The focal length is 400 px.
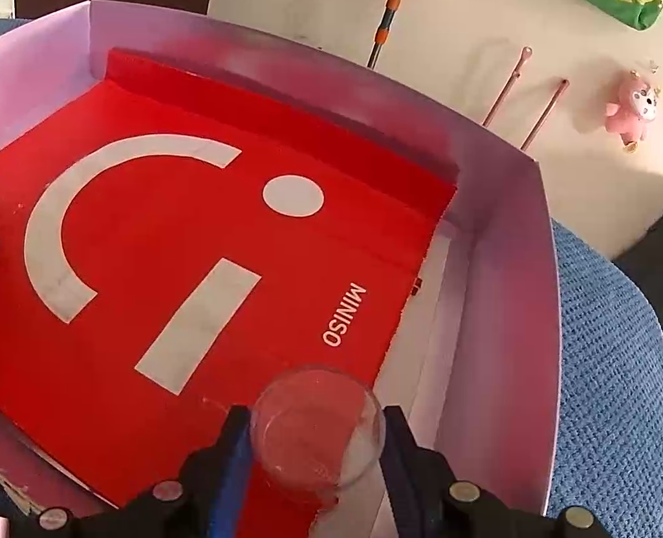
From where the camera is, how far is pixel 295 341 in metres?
0.159

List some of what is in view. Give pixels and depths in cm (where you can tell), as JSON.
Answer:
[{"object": "clear round cup", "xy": [317, 430]}, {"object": "MINISO lettering", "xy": [345, 313], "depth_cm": 17.3}, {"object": "blue textured cloth", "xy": [611, 385], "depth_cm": 20.9}]

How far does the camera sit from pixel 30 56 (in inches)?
6.88

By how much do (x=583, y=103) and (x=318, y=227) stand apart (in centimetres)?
123.7

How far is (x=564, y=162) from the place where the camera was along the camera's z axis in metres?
1.142

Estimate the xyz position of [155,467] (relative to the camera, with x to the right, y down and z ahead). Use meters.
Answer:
(-0.060, 0.066, 0.112)

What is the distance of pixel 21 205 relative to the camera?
0.521ft

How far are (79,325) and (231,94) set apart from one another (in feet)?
0.522

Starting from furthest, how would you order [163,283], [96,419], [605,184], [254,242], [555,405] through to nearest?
[605,184]
[254,242]
[163,283]
[96,419]
[555,405]

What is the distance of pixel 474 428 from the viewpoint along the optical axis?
12.7cm

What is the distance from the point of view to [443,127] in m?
0.200

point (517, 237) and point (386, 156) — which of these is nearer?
point (517, 237)

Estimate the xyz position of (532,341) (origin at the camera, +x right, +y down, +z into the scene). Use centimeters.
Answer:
(7.0, 2.3, 12.4)

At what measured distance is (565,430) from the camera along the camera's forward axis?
0.174 metres

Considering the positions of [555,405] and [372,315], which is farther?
[372,315]

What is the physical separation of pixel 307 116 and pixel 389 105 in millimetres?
47

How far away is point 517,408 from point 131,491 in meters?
0.129

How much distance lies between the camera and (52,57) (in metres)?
0.194
